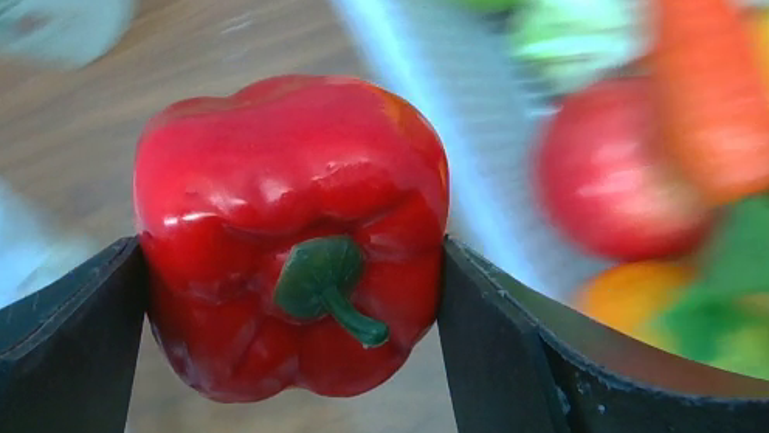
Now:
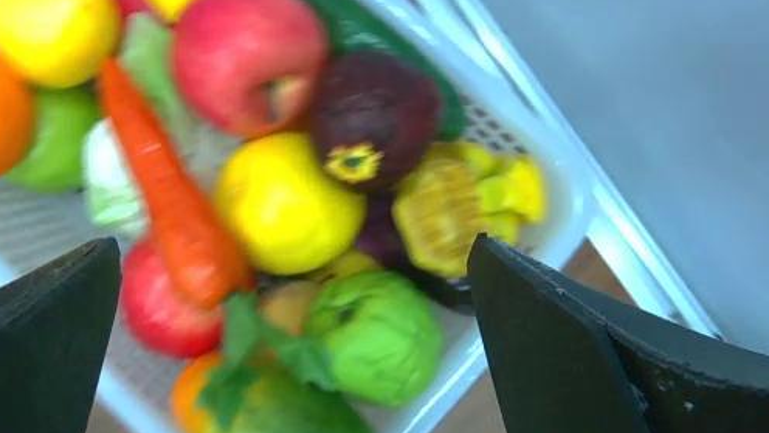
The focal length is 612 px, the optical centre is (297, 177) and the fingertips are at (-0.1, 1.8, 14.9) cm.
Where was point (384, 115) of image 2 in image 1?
out of view
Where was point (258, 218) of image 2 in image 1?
out of view
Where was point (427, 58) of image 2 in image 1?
out of view
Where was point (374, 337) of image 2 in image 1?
out of view
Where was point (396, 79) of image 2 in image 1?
out of view
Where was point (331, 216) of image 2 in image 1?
out of view
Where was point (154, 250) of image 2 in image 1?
[621, 102]
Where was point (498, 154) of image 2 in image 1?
out of view
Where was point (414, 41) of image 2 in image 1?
out of view
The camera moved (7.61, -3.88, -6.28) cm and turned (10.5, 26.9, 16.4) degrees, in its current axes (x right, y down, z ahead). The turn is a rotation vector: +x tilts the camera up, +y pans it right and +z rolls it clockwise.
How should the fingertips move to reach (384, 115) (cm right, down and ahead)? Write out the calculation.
Match in image 1: out of view, so can't triangulate
Depth: about 26.4 cm
Right of the camera = (x - centre x) * depth / focal length = (384 - 297) * 26.4 / 612 = 3.8 cm
Down from the camera = (y - centre y) * depth / focal length = (115 - 177) * 26.4 / 612 = -2.7 cm
From the fingertips = (right, down, depth) - fingertips = (3.8, -2.7, 26.4) - (-0.1, 1.8, 14.9) = (3.9, -4.5, 11.5) cm
Is that point where the fingertips would close? no
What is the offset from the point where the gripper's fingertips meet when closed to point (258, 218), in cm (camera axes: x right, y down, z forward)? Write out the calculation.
Match in image 1: out of view, so can't triangulate
Depth: about 29.8 cm
Right of the camera = (x - centre x) * depth / focal length = (258 - 297) * 29.8 / 612 = -1.9 cm
Down from the camera = (y - centre y) * depth / focal length = (218 - 177) * 29.8 / 612 = 2.0 cm
From the fingertips = (right, down, depth) - fingertips = (-1.9, 2.0, 29.8) - (-0.1, 1.8, 14.9) = (-1.8, 0.2, 14.9) cm
Is that point where the fingertips would close? no
